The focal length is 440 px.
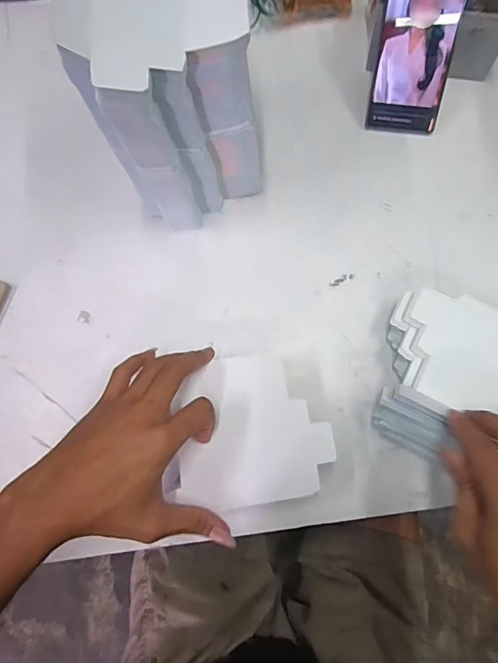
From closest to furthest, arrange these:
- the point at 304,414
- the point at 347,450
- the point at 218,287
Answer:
the point at 304,414 < the point at 347,450 < the point at 218,287

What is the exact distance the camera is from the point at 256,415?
0.379 meters

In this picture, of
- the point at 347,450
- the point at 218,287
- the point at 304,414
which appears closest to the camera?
the point at 304,414

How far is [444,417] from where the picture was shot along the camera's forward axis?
0.336 meters

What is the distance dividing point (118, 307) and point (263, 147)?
23.6cm

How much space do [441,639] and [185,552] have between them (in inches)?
32.41

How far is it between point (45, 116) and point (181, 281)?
0.264 metres

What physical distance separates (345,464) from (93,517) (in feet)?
0.731

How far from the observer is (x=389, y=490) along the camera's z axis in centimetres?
39.5

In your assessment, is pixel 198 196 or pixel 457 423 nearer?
pixel 457 423

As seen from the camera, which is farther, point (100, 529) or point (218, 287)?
point (218, 287)

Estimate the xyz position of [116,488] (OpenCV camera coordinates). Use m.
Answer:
(-0.089, 0.106, 0.305)

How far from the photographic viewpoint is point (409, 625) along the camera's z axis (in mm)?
440

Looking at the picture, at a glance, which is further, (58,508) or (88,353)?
(88,353)

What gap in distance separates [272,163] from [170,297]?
18.6 centimetres

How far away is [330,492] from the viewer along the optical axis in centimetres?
40.5

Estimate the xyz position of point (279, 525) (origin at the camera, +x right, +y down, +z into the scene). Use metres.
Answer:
(0.030, 0.180, 0.403)

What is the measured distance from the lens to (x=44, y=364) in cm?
46.5

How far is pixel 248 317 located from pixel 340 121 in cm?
25.3

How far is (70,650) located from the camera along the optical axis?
1033 millimetres

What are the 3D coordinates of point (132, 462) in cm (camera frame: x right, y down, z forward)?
(-8.0, 9.1, 31.3)

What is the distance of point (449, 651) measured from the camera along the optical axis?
91.8cm

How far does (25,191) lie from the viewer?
0.511 metres
